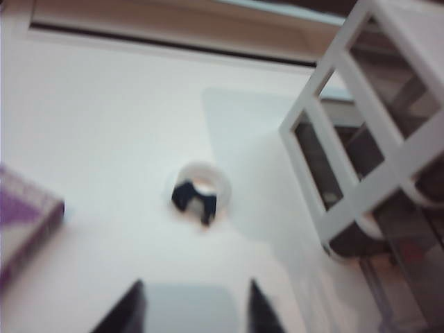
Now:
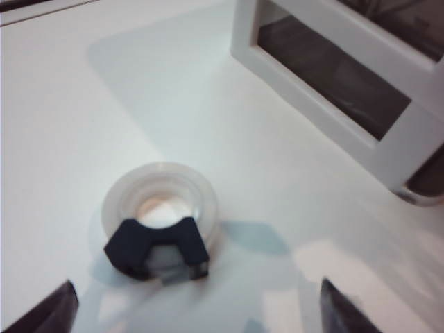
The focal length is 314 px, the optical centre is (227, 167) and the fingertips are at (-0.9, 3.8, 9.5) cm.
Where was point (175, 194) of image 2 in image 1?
[213, 183]
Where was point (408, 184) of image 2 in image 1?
[330, 244]
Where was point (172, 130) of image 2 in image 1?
[226, 152]
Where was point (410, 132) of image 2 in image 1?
[338, 214]
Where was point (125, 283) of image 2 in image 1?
[173, 208]
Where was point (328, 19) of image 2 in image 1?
[325, 137]
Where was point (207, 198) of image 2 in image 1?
[227, 191]
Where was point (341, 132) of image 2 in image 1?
[312, 201]
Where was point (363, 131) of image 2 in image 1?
[322, 204]
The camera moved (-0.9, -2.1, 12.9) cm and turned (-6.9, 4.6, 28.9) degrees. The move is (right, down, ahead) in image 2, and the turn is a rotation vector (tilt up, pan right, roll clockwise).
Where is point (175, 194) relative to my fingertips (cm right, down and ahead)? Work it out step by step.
Same point in image 1: (213, 183)
Lens distortion: small
Corrected for the turn = (213, 183) rotated by (6.9, -4.6, -28.9) degrees = (189, 158)
Disparity in y = 158 − 194 = -36 px
Pixels from centre = 158 − 167 = -9 px
Depth = (focal length × move down − pixels from centre × move ahead) / disparity = (314 × (-2.1) − (-9) × 12.9) / (-36) = (-659.4 − (-116.1)) / (-36) = -543.3 / (-36) = 15.1 cm
Right of the camera = (x − centre x) × depth / focal length = (175 − 227) × 15.1 / 314 = -2.5 cm
Down from the camera = (y − centre y) × depth / focal length = (194 − 167) × 15.1 / 314 = 1.3 cm
From the fingertips = (right, down, depth) − fingertips = (-2.5, 1.3, 15.1) − (-0.9, 3.8, 9.5) = (-1.6, -2.5, 5.6) cm
Between the fingers? no
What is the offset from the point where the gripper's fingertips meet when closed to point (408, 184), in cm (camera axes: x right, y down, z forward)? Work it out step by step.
Same point in image 1: (330, 244)
Lens distortion: small
Corrected for the turn = (330, 244) rotated by (6.9, -4.6, -28.9) degrees = (317, 154)
Disparity in x = 317 − 408 = -91 px
Pixels from centre = 317 − 227 = 90 px
Depth = (focal length × move right − pixels from centre × move ahead) / disparity = (314 × (-0.9) − 90 × 12.9) / (-91) = (-282.6 − 1161) / (-91) = -1443.6 / (-91) = 15.9 cm
Right of the camera = (x − centre x) × depth / focal length = (408 − 227) × 15.9 / 314 = 9.2 cm
Down from the camera = (y − centre y) × depth / focal length = (184 − 167) × 15.9 / 314 = 0.9 cm
From the fingertips = (right, down, depth) − fingertips = (9.2, 0.9, 15.9) − (-0.9, 3.8, 9.5) = (10.1, -2.9, 6.4) cm
Between the fingers? no
